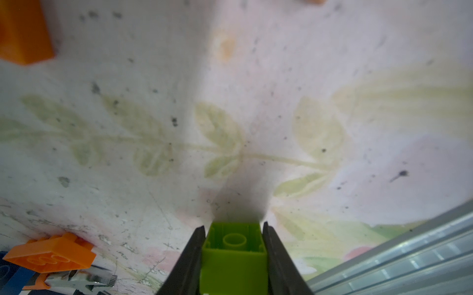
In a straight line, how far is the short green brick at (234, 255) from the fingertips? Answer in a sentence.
From the fingertips, the distance to the short green brick at (234, 255) comes to 0.7in.
